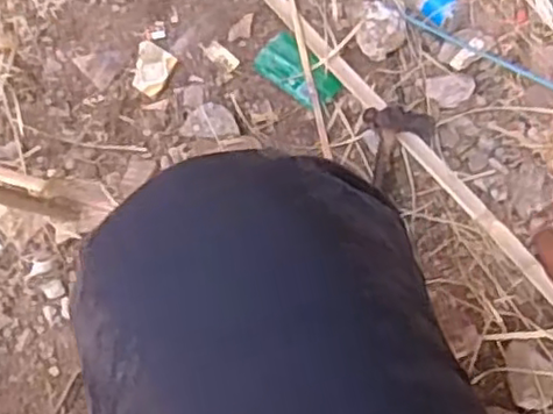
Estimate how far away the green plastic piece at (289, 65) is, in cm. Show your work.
Endpoints: (264, 44), (328, 104)
Physical span ≈ 9.9 cm
Apparent span = √((328 - 264)² + (104 - 44)²) = 88 px
Focal length ≈ 750 px
Depth = focal length · physical span / apparent span = 750 · 9.9 / 88 = 84.4 cm
